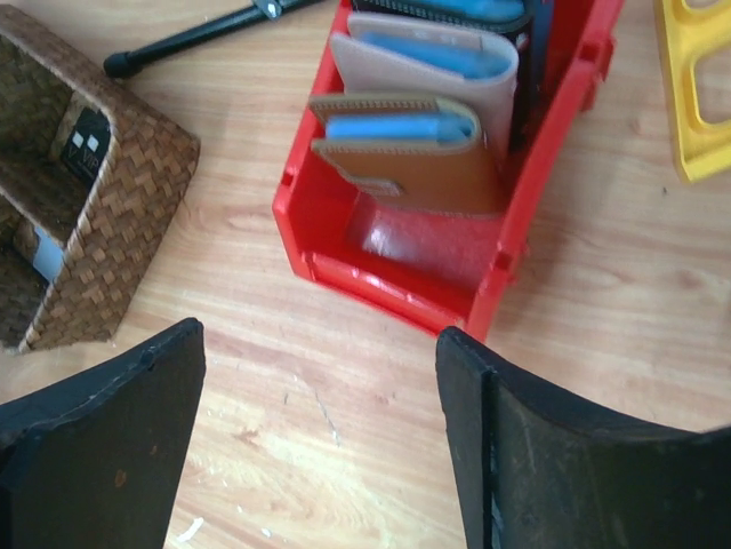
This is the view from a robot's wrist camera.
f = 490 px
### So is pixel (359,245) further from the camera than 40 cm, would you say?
no

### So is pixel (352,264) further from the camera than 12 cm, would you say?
yes

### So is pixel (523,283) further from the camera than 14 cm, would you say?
yes

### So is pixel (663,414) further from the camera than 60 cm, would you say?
no

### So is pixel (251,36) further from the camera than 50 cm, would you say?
no

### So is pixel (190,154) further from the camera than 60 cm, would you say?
no

